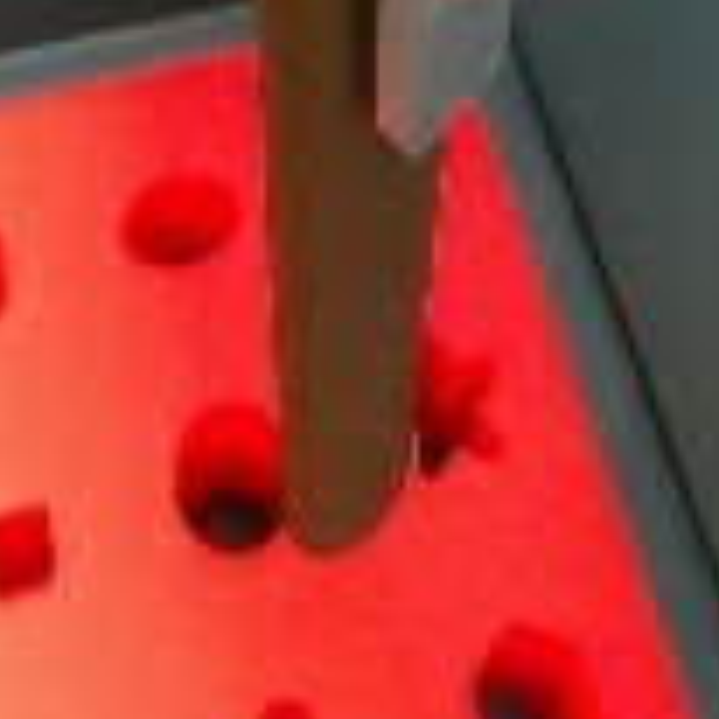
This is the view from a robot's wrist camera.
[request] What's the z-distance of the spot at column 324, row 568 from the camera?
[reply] 31.1 centimetres.
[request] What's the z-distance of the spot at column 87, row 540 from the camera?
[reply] 30.5 centimetres.
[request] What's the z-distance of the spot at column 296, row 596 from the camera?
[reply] 30.8 centimetres.
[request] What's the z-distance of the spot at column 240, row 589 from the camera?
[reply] 30.6 centimetres.
